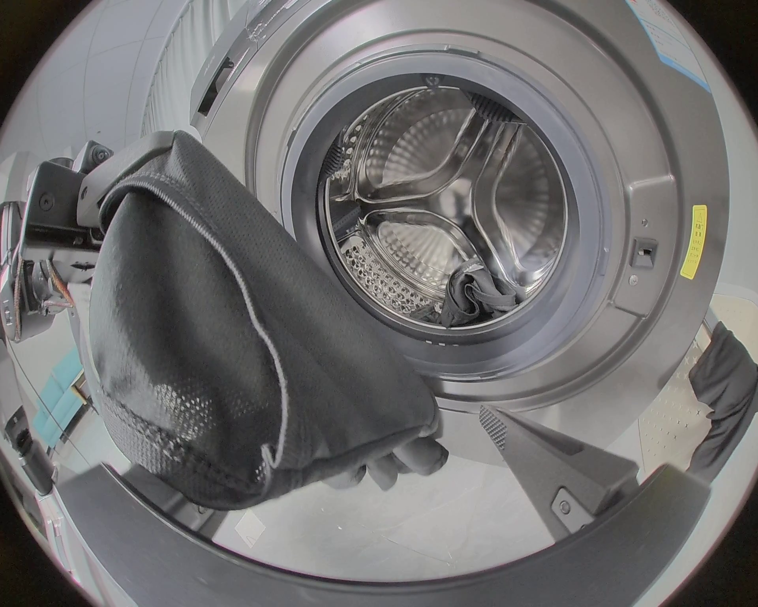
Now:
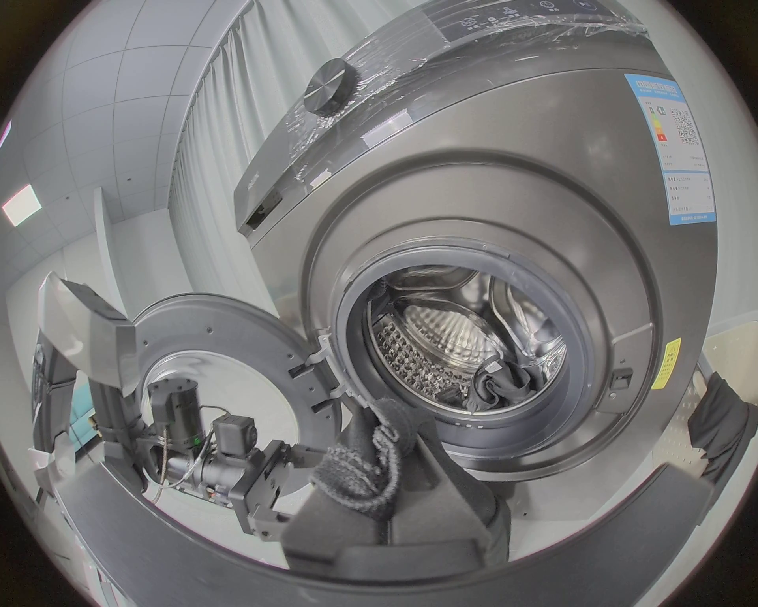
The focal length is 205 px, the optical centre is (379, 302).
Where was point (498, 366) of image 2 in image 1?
[478, 267]
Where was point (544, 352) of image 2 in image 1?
[529, 281]
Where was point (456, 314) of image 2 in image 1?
[433, 230]
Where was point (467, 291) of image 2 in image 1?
[446, 201]
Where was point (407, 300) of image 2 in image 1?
[379, 215]
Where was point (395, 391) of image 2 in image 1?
[356, 299]
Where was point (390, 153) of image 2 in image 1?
out of view
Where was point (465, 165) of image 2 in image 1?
out of view
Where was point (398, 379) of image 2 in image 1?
[360, 287]
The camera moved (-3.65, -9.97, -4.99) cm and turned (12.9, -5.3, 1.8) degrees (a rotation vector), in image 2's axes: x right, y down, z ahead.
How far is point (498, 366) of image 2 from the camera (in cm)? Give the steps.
Same point in image 1: (478, 267)
Lens distortion: too large to triangulate
Estimated depth: about 29.9 cm
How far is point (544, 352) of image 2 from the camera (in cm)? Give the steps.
Same point in image 1: (529, 281)
Lens distortion: too large to triangulate
Estimated depth: about 42.4 cm
